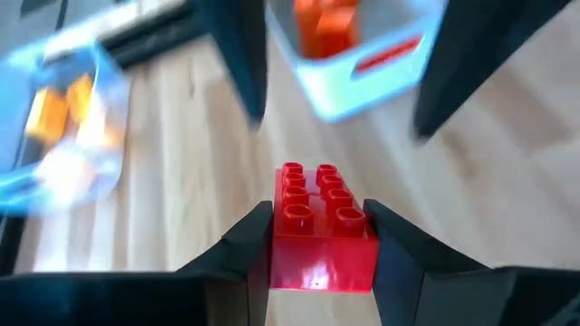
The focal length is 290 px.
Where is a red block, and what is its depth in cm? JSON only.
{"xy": [324, 243], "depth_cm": 8.2}
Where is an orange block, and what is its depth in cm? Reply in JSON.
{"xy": [337, 28], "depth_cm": 26.4}
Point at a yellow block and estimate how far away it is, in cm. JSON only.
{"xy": [47, 117], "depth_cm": 37.0}
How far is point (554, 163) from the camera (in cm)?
21.0
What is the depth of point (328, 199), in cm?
9.9
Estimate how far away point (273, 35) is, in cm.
35.8
